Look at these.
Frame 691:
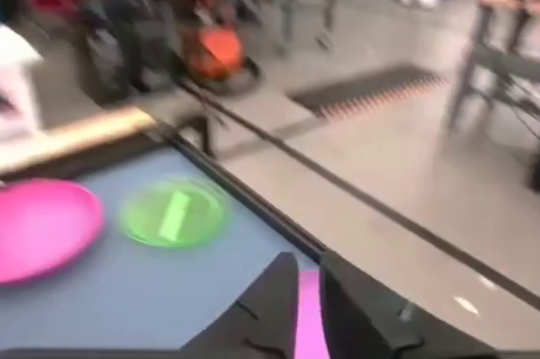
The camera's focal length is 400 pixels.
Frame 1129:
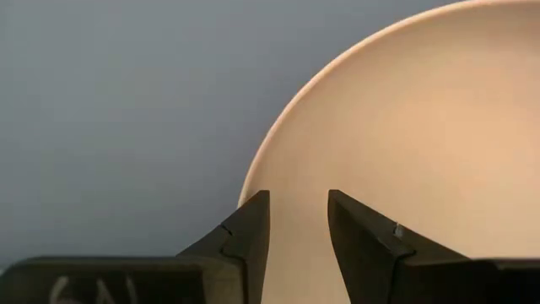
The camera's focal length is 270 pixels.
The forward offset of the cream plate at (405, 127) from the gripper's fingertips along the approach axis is 23 mm.
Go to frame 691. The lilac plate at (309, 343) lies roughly 335 mm from the fingertips.
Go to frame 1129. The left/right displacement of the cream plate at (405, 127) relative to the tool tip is 50 mm right.
